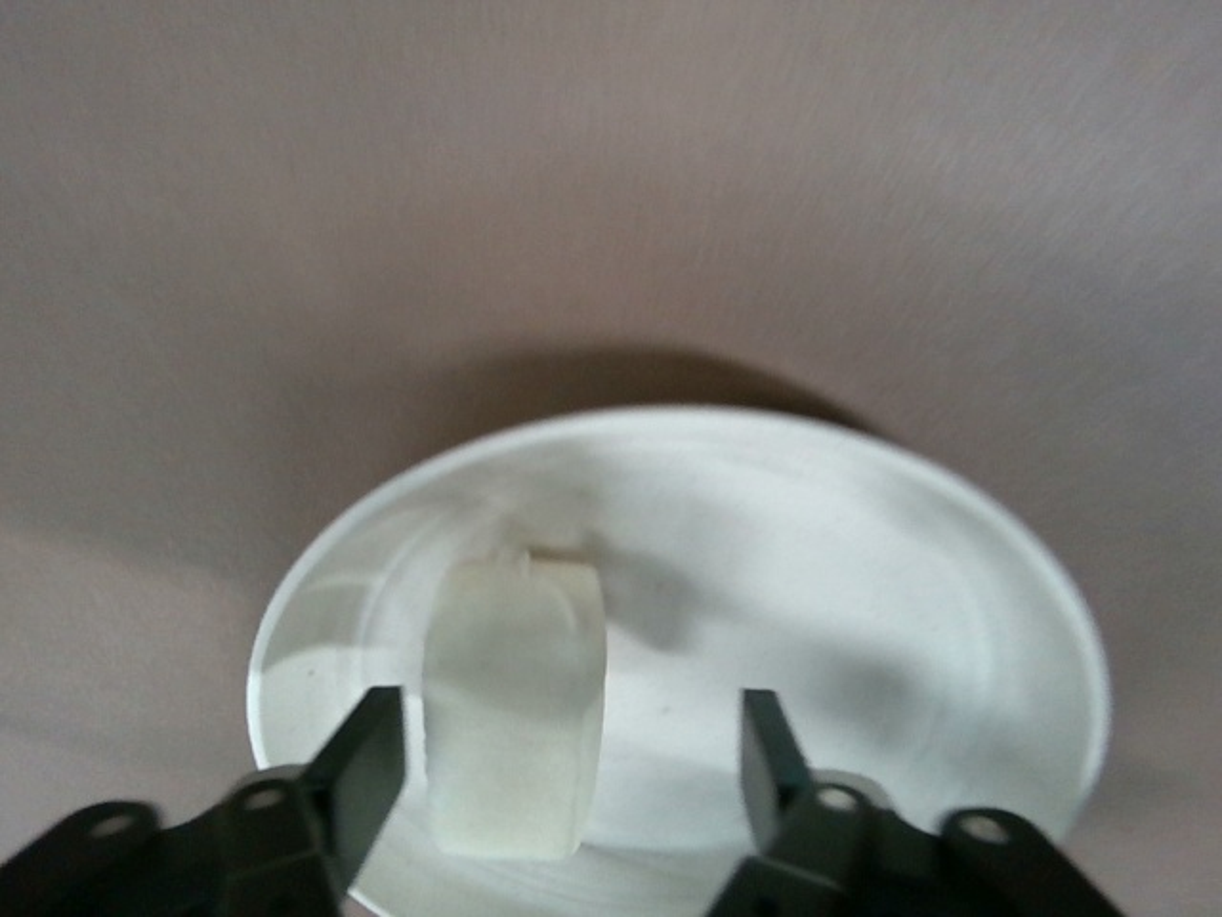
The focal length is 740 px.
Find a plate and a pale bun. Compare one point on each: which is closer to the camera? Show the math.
Plate: at (860, 593), depth ≈ 17.3 cm
Pale bun: at (512, 698), depth ≈ 14.8 cm
Comparison: 14.8 < 17.3
Closer: pale bun
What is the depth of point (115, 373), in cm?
15.8
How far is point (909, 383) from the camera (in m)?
0.152
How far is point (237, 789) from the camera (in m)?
0.113
